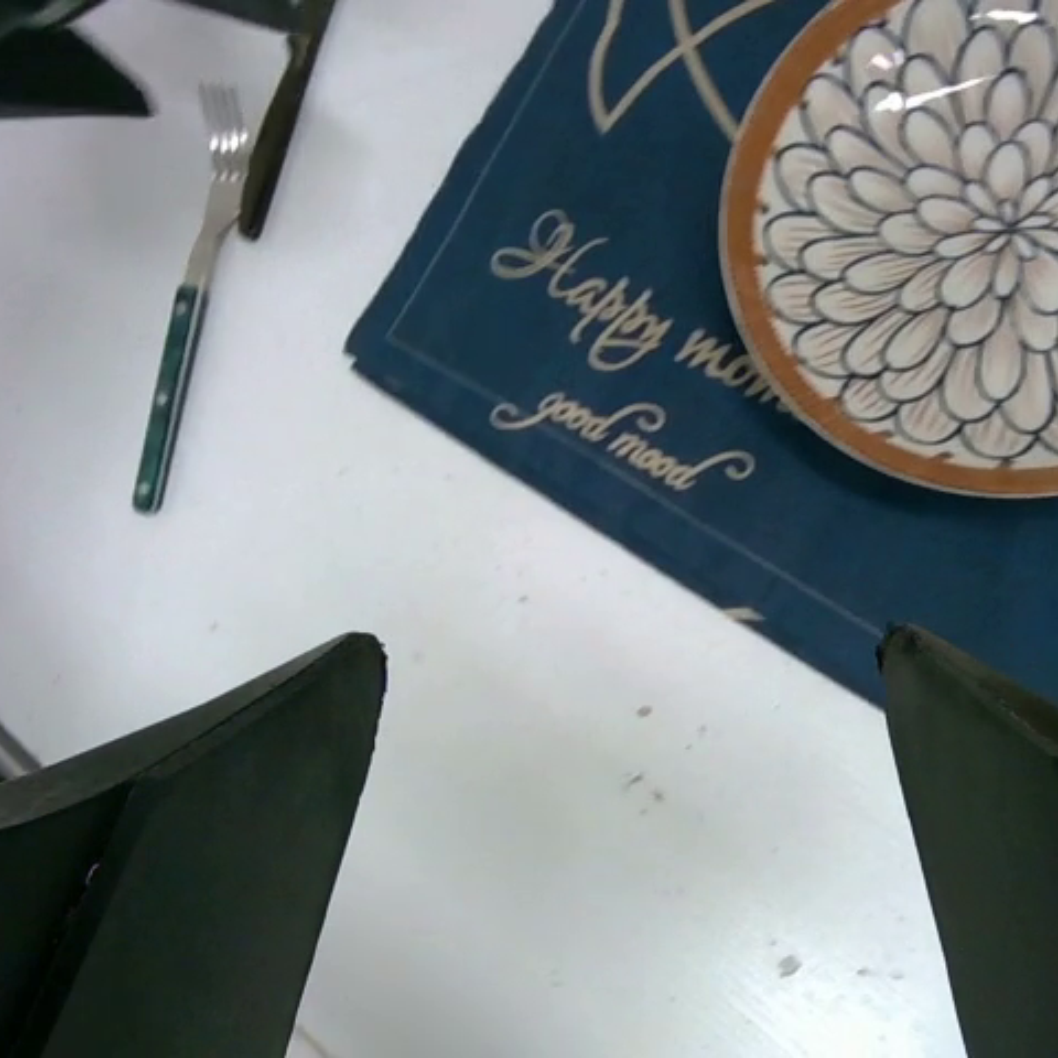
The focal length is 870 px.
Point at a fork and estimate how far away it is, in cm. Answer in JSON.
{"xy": [228, 133], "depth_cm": 44.3}
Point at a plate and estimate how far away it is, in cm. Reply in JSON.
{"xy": [1041, 241], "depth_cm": 31.3}
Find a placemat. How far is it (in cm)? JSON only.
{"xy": [552, 318], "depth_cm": 37.5}
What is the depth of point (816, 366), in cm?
32.0
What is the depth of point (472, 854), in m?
0.365
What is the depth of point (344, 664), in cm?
13.1
